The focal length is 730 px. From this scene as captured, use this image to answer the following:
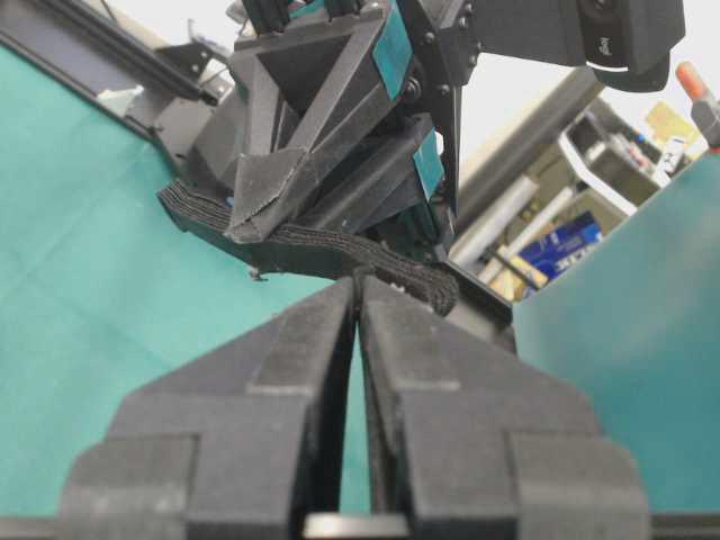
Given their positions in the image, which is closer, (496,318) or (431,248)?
(431,248)

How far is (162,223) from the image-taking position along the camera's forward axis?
615 millimetres

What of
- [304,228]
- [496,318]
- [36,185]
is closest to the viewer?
[304,228]

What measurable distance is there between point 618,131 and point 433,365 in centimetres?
288.2

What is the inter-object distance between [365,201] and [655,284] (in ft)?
1.91

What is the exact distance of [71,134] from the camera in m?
0.62

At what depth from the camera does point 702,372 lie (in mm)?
610

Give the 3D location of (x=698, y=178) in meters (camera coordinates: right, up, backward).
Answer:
(0.377, 0.111, -0.803)

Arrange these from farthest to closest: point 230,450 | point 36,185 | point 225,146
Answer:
1. point 225,146
2. point 36,185
3. point 230,450

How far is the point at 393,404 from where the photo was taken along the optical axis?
94 mm

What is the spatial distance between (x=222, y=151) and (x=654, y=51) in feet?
1.50

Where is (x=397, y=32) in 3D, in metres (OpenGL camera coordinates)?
(0.014, 0.084, -0.246)

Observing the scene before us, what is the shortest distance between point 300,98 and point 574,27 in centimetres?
12.8

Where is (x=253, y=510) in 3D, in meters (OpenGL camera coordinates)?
(-0.011, -0.024, -0.077)

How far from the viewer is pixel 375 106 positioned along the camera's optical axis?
0.24 m

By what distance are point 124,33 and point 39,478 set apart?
0.58m

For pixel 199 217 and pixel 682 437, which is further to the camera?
pixel 682 437

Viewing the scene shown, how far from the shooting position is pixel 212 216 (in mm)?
226

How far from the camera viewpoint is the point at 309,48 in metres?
0.24

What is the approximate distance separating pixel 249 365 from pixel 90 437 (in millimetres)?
355

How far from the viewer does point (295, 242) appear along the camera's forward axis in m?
0.21

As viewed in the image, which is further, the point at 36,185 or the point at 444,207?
the point at 36,185

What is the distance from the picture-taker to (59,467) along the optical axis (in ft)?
1.28
